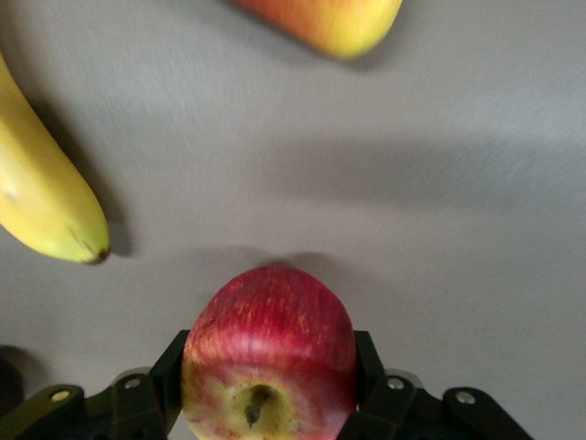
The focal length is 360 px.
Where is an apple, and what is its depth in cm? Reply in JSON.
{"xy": [269, 367], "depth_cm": 11.5}
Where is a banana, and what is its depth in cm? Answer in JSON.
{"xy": [51, 211], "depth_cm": 15.2}
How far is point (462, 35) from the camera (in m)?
0.15
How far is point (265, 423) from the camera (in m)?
0.12
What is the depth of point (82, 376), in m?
0.21
